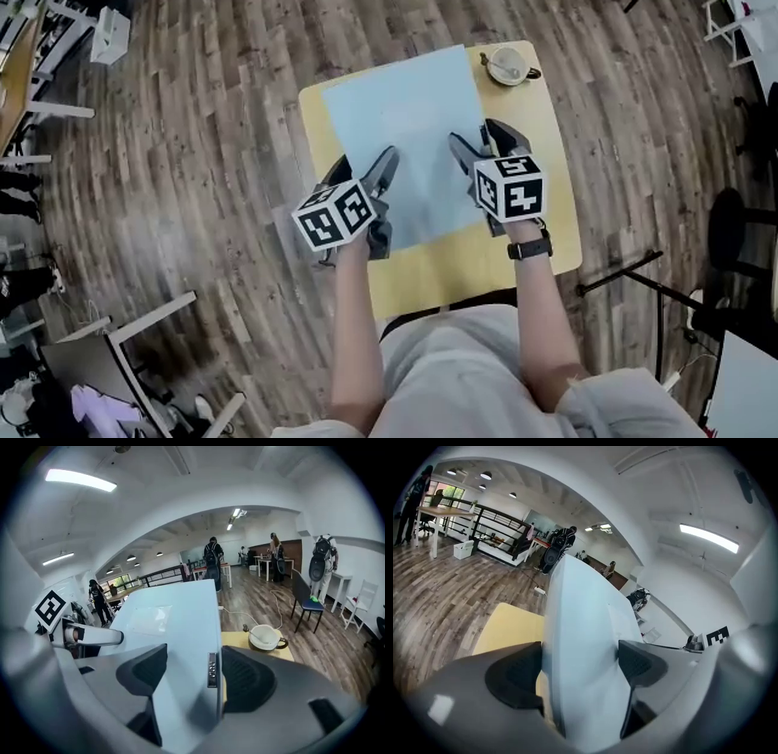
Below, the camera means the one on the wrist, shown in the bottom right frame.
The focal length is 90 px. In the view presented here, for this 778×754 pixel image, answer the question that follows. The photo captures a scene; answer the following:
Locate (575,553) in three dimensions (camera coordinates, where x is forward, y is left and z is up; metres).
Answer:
(6.691, 0.667, 3.588)

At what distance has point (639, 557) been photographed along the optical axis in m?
2.700

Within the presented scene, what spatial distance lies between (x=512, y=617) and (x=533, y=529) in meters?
2.391

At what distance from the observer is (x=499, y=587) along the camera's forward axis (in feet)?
3.692

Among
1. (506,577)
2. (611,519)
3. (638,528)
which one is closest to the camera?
(506,577)

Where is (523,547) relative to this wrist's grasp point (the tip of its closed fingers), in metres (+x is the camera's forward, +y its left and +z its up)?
(2.053, 1.766, 1.543)

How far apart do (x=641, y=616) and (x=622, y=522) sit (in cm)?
296.7

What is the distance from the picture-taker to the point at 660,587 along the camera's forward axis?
252.6 centimetres

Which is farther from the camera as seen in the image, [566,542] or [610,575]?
[610,575]

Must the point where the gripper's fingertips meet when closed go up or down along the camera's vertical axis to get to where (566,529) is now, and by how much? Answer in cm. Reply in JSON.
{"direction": "up", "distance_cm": 186.4}

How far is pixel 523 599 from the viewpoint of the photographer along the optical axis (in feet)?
4.229

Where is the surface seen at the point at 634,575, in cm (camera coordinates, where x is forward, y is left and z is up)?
(326.9, -200.0, 94.6)

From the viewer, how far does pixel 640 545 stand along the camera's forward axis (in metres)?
2.433

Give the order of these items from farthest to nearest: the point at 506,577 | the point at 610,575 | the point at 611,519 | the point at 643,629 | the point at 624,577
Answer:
the point at 624,577
the point at 610,575
the point at 643,629
the point at 611,519
the point at 506,577

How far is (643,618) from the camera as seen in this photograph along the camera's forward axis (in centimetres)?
271.3

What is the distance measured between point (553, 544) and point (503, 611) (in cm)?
226.8

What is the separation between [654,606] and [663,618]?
46.8 centimetres

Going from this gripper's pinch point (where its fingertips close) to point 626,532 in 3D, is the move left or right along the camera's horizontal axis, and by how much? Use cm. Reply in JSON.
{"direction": "right", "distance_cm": 119.6}

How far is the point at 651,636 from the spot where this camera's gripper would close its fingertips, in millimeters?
2617

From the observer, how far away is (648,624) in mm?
2561

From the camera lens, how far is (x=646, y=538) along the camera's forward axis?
2319 mm

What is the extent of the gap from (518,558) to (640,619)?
3.909 metres

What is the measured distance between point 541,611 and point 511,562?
152.4 cm

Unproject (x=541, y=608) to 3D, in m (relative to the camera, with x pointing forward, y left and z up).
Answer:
(1.413, 0.695, -0.163)

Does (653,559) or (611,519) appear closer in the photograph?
(611,519)

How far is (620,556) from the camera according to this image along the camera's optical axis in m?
4.467
